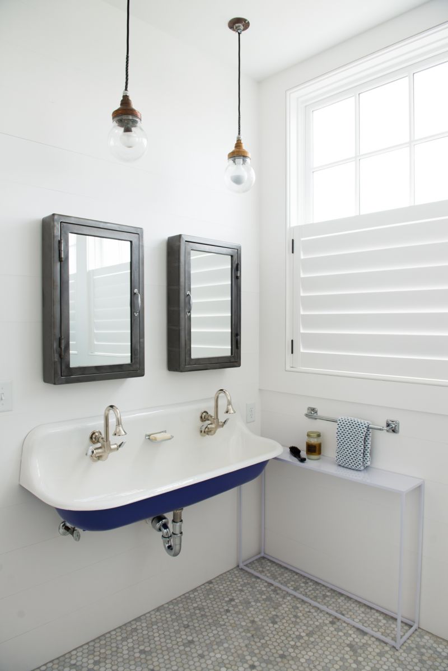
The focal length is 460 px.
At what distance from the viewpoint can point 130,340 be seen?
6.47 feet

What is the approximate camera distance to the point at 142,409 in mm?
2131

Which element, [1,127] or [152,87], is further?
[152,87]

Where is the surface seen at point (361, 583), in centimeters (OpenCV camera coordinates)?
(67, 121, 226)

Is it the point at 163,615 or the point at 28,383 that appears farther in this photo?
the point at 163,615

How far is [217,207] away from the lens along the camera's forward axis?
8.08ft

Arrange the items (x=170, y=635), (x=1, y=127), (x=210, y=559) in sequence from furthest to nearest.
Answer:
(x=210, y=559), (x=170, y=635), (x=1, y=127)

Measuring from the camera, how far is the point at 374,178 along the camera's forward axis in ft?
7.59

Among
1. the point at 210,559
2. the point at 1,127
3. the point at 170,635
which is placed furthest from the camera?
the point at 210,559

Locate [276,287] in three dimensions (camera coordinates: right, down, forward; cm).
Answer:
(30, -27, 261)

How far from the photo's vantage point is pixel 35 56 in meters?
1.76

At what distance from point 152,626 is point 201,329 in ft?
4.46

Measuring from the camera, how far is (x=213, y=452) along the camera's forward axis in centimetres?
234

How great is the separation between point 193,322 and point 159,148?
0.84m

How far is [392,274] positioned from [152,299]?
1121 mm

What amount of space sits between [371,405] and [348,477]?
362 millimetres

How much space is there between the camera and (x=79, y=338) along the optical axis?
1800mm

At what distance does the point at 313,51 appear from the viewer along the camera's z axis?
7.81 feet

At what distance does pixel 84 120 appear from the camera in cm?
191

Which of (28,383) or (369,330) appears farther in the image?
(369,330)

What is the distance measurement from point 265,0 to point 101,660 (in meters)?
2.82

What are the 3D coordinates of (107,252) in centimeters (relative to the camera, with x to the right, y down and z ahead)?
(-47, -34, 188)

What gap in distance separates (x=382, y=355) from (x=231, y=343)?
29.2 inches
